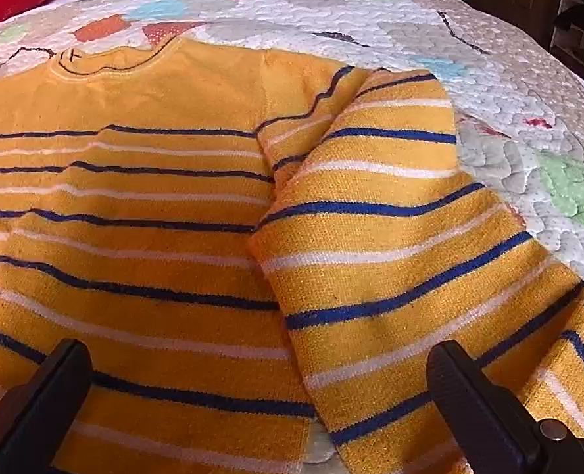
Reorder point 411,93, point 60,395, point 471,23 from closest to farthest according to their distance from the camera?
1. point 60,395
2. point 411,93
3. point 471,23

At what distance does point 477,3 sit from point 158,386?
11.075ft

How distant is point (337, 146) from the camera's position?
0.589 feet

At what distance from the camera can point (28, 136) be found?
251 mm

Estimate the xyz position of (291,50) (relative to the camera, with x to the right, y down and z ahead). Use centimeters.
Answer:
(0.2, -14.9, 30.0)

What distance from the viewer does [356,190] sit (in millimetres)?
170

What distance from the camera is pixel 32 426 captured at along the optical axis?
2.66 inches

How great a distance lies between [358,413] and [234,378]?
45 mm

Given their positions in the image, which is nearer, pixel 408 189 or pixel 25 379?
pixel 25 379

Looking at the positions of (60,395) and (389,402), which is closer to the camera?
(60,395)

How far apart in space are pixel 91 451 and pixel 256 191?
144 mm

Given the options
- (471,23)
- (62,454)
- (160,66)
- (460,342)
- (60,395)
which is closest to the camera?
(60,395)

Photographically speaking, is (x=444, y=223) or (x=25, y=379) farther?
(x=444, y=223)

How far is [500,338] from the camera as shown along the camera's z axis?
14.6 cm

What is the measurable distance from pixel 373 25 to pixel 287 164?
31.4cm

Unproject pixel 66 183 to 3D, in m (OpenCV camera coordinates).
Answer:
(-0.130, -0.031, 0.207)

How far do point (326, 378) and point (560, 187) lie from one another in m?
0.19

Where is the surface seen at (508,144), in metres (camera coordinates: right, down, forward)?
(0.143, -0.058, 0.233)

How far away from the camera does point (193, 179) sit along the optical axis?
213 millimetres

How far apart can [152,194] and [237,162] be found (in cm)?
5.1

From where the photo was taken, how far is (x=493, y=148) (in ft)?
0.77

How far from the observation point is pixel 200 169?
22.0cm

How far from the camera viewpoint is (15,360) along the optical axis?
0.12 metres
